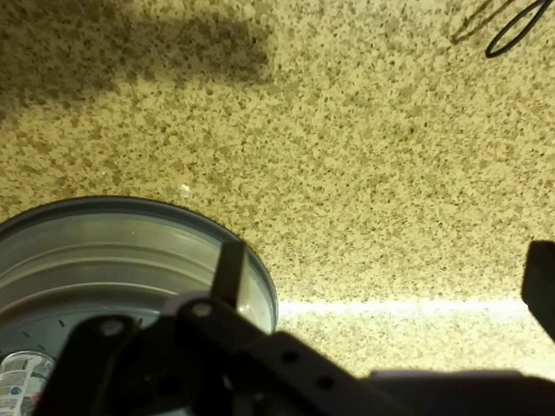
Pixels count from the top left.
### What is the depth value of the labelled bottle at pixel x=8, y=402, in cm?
31

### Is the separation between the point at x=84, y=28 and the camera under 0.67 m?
Yes.

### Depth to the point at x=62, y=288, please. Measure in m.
0.33

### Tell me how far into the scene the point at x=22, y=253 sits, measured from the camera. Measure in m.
0.36

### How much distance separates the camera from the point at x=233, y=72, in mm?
335

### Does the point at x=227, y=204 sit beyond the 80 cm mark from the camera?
No.

